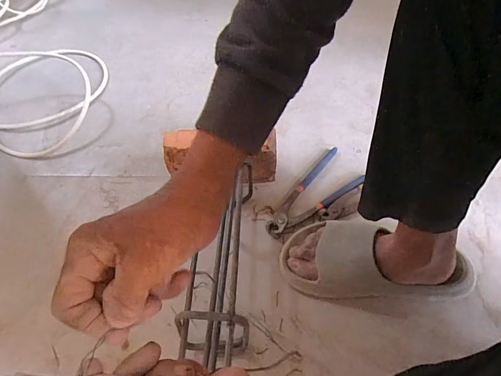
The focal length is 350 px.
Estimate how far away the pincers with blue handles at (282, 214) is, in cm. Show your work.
Endpoints: (337, 150), (267, 222)
Physical size ~ 17.6 cm
Size in pixels = sqrt((337 - 267)**2 + (222 - 150)**2) = 100 px
Depth = focal length * physical size / size in pixels = 350 * 17.6 / 100 = 61.6 cm
